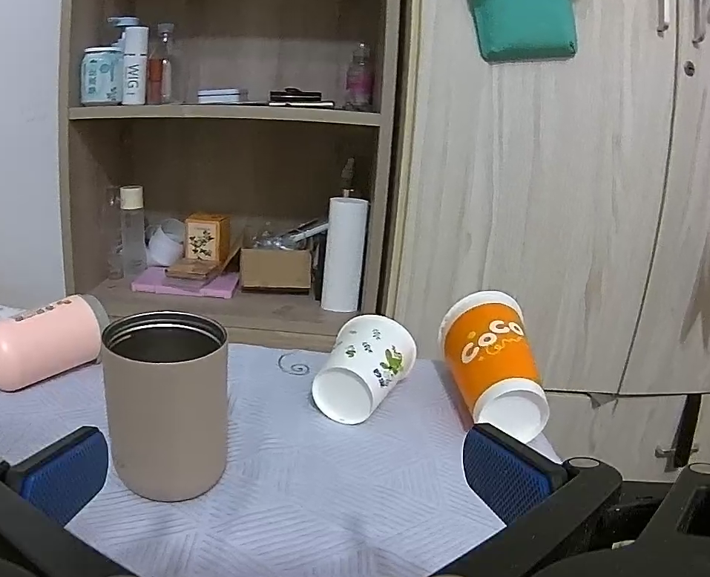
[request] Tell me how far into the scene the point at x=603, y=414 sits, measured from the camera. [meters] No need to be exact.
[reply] 0.83 meters
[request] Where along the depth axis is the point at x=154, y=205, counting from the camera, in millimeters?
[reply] 1032 millimeters
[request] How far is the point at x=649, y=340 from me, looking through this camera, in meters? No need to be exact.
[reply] 0.78 meters
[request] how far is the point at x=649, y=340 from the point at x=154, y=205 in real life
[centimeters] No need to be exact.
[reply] 93 centimeters
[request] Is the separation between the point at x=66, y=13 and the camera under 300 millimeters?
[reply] no
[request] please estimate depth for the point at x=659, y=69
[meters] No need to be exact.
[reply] 0.65 meters
